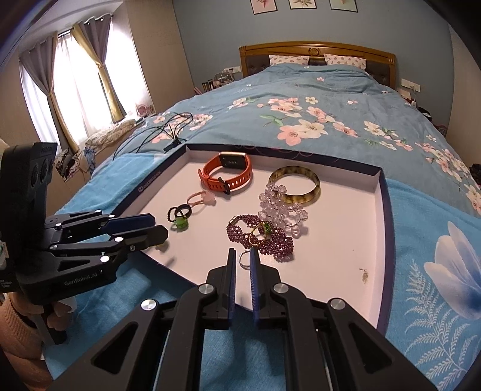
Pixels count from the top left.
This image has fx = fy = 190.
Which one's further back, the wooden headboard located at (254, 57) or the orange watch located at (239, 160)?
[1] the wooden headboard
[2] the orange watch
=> 1
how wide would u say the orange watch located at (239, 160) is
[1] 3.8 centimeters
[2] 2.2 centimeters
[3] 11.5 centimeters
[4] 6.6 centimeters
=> 4
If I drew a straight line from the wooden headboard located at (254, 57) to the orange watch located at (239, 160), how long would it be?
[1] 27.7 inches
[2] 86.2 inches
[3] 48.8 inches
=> 2
